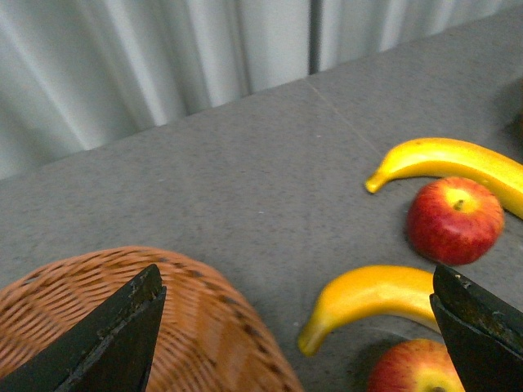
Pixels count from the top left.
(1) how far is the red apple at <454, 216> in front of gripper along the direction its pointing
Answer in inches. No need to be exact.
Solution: 5
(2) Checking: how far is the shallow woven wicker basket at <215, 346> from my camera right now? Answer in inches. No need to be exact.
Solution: 9
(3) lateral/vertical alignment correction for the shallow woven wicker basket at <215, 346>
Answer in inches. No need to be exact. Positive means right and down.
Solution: [-2, +5]
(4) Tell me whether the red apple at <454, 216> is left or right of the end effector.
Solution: right
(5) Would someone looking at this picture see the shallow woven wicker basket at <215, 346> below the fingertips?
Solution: yes
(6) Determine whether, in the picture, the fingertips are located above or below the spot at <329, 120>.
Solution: below
